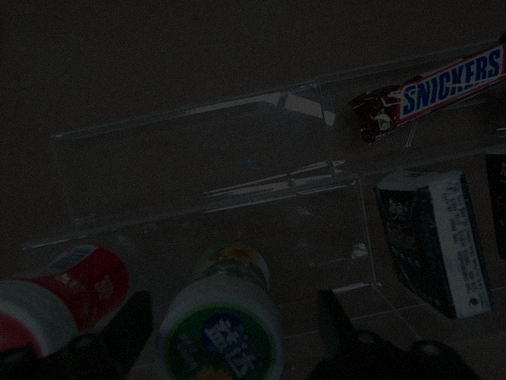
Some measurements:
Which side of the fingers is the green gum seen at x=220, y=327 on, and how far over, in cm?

Left: 0.4 cm.

